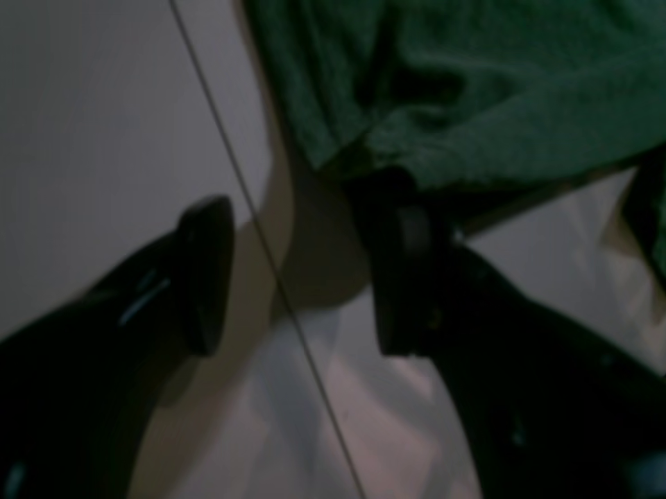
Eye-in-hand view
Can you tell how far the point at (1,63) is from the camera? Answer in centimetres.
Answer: around 9.8 cm
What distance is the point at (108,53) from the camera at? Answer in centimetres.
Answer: around 10.9 cm
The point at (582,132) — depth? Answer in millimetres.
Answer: around 189 mm
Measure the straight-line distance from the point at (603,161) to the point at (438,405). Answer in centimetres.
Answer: around 14.8 cm
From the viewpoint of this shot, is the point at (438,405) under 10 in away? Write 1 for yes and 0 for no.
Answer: 1
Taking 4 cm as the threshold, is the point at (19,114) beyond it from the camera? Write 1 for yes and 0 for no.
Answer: 1
